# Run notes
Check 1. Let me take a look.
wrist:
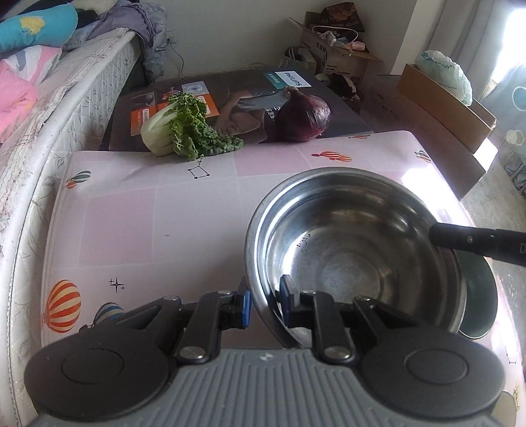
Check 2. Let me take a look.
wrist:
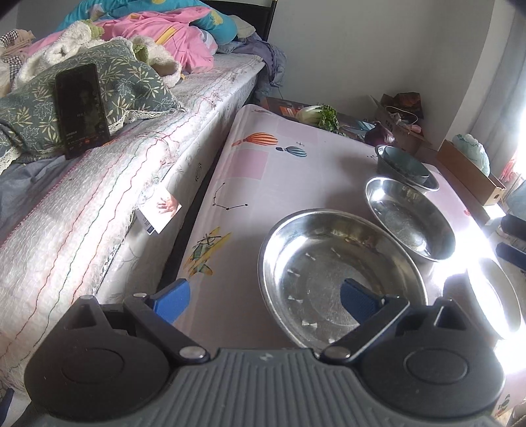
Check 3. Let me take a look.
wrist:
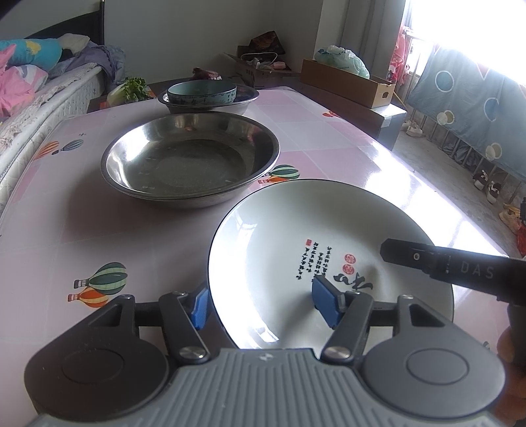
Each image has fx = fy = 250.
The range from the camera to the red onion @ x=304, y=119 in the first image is 380 mm.
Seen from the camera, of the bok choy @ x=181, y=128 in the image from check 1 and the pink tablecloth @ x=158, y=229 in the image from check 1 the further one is the bok choy.
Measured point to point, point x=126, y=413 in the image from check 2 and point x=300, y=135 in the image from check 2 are 576 mm apart.
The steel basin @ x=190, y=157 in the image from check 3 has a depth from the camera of 285 mm.
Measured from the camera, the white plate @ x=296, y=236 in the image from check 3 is 194 mm away.
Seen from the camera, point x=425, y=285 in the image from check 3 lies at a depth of 157 mm.
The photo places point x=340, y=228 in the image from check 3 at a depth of 204 mm.
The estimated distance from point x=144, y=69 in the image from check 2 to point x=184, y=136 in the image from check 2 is 167 mm.
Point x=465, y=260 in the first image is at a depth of 137 mm.
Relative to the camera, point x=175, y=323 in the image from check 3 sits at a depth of 74 mm.
